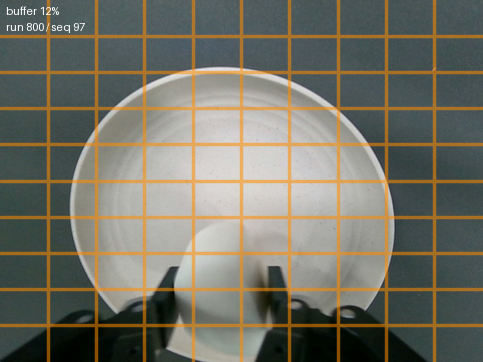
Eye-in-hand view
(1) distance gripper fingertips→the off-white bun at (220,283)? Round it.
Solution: Around 3 cm, I'd say.
